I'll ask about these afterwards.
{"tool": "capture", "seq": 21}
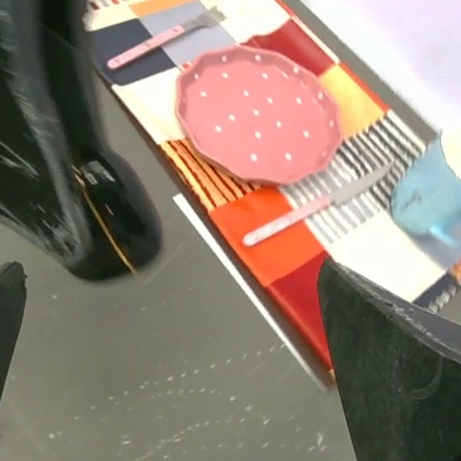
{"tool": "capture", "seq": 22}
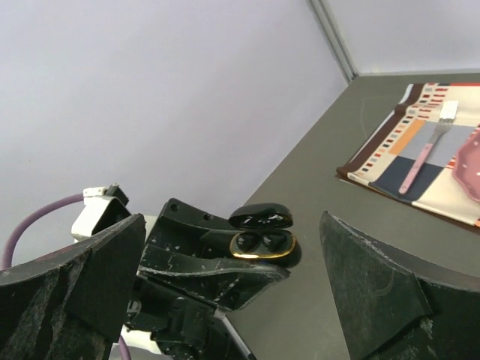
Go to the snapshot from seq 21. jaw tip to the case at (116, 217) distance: 38mm
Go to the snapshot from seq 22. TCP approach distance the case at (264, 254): 17mm
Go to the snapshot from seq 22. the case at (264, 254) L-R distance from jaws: 22mm to the right
